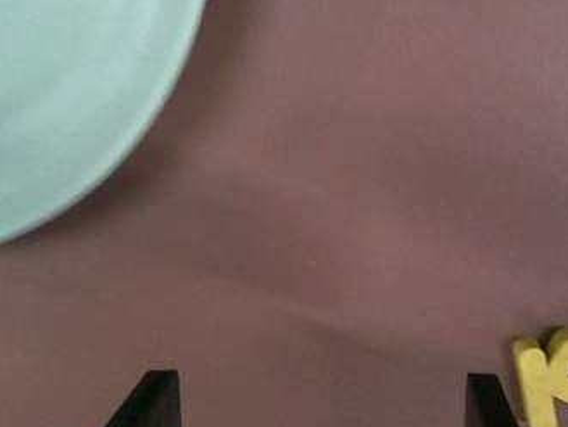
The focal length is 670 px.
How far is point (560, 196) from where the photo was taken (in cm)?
20.4

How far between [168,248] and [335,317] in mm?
59

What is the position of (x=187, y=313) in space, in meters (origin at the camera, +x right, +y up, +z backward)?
(-0.031, -0.033, -0.229)

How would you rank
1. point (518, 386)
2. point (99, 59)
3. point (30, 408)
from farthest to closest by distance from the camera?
point (30, 408), point (518, 386), point (99, 59)

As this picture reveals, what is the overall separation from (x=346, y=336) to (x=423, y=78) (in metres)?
0.09

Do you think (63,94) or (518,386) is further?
(518,386)

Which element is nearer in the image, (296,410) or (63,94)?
(63,94)

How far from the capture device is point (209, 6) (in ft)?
0.65

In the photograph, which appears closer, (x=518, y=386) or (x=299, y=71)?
(x=299, y=71)

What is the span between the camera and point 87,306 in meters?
0.23

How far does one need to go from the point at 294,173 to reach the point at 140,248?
5.6 cm

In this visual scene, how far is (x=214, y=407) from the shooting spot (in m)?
0.24

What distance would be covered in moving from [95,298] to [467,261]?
0.401 ft

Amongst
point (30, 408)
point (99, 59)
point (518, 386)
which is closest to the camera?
point (99, 59)

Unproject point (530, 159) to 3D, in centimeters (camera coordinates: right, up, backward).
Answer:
(7.7, 1.7, -20.2)

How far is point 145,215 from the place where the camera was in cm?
22.0

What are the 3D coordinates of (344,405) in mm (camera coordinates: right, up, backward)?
(21, -66, -233)

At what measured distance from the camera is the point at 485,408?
135 mm

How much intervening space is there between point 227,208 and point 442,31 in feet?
0.28

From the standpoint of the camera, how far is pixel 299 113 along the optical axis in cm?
20.5

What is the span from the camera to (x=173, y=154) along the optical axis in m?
0.21

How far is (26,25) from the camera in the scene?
0.659 feet

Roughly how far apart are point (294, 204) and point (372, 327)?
0.05 meters
